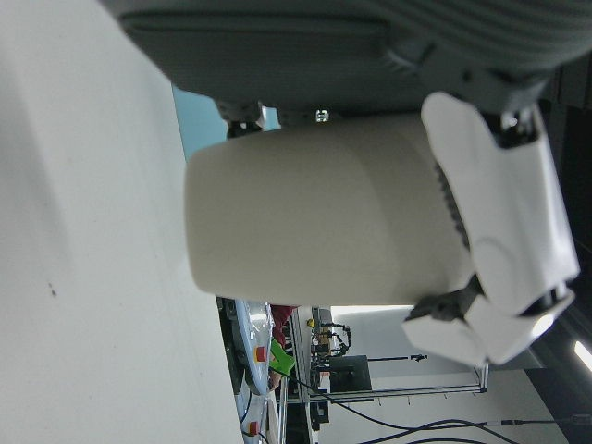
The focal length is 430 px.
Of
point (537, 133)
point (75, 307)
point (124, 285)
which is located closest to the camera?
point (537, 133)

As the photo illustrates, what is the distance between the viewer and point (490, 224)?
85 millimetres

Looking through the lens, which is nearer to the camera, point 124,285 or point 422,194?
point 422,194

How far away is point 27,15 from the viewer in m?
0.28

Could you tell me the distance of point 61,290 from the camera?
0.29 metres

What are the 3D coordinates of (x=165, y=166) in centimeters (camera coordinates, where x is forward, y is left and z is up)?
(49.3, 15.3, 6.2)

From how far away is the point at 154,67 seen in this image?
483 millimetres

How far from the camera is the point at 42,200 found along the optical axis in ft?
0.92

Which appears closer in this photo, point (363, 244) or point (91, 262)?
point (363, 244)

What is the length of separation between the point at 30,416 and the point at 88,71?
0.26 m

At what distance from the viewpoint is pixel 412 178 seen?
4.47 inches

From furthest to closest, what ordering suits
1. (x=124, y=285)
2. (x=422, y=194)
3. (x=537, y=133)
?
1. (x=124, y=285)
2. (x=422, y=194)
3. (x=537, y=133)

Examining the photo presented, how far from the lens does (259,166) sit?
12.7cm

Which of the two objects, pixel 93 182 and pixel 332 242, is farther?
pixel 93 182

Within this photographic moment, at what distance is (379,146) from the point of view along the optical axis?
11.9cm

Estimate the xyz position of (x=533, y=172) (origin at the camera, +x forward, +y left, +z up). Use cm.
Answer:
(7.8, -4.3, 0.9)

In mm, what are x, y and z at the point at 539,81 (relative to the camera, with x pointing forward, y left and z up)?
(71, -40, 23)

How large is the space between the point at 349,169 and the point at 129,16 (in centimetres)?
6.4

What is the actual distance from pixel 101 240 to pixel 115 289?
46 millimetres

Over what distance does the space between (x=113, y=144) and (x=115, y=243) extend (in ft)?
0.29

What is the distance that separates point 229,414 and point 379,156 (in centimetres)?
65.2

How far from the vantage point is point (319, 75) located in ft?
0.31

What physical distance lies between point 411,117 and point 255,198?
0.05 meters
